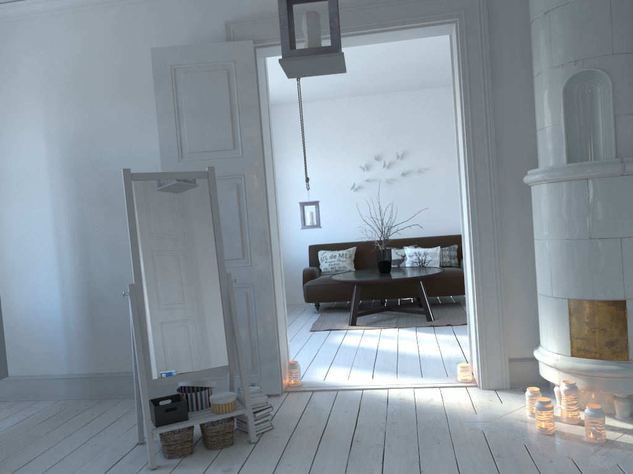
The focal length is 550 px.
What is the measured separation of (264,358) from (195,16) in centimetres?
234

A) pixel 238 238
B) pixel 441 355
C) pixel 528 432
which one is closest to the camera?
pixel 528 432

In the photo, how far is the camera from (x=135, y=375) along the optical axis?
2.90 metres

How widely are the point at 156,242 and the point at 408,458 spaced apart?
1662 millimetres

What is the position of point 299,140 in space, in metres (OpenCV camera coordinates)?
(-0.24, -1.49, 7.63)

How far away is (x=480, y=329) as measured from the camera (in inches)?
136

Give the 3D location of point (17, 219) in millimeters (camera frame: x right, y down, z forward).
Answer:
(-2163, -200, 3967)

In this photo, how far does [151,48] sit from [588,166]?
8.87 ft

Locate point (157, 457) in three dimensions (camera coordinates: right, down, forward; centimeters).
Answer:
(-82, 108, 281)

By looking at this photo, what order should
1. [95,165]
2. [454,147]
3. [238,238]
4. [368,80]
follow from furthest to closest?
1. [454,147]
2. [368,80]
3. [95,165]
4. [238,238]

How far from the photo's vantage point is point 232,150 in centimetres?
358

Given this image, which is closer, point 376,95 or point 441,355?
point 441,355

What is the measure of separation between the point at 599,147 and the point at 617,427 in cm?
144

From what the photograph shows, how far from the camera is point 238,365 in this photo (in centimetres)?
297

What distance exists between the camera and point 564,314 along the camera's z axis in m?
2.95

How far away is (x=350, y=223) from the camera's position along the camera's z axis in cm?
759

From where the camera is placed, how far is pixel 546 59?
2988 millimetres

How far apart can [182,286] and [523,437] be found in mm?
1898

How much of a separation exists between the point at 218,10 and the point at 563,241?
261 centimetres

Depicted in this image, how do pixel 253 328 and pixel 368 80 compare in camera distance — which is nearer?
pixel 253 328

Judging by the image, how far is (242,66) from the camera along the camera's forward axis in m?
3.55

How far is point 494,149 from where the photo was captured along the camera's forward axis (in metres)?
3.38

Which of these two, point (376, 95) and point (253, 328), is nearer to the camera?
point (253, 328)
